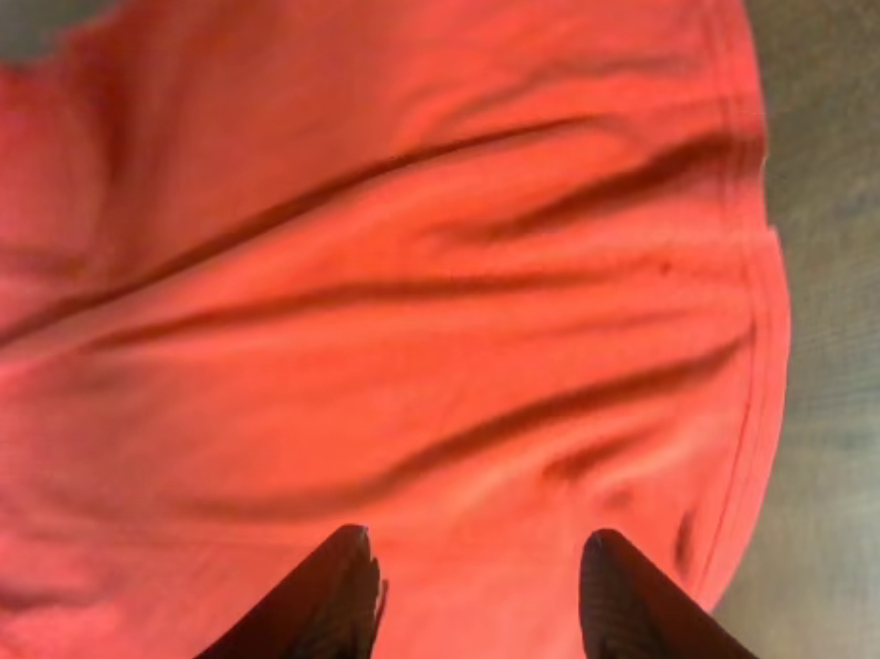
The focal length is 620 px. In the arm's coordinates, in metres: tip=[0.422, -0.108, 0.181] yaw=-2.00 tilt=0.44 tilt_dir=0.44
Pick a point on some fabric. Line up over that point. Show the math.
Fabric: at (325, 266)
Spot straight below the gripper: (622, 350)
Error right in the image ≈ -0.147 m
Error up in the image ≈ 0.034 m
Image right, in the arm's axes = (cos(yaw), sin(yaw)) = (cos(-2.00), sin(-2.00)) = (-0.416, -0.909)
Image up, in the arm's axes = (-sin(yaw), cos(yaw)) = (0.909, -0.416)
Move = error right · image right + error up · image up = -0.147 · (-0.416, -0.909) + 0.034 · (0.909, -0.416) = (0.092, 0.119) m
New position = tip + move = (0.422, -0.108) + (0.092, 0.119) = (0.514, 0.011) m
Distance to move = √(0.092² + 0.119²) = 0.150 m
Already lined up (within 0.02 m)? 0.150 ≥ 0.02, so no
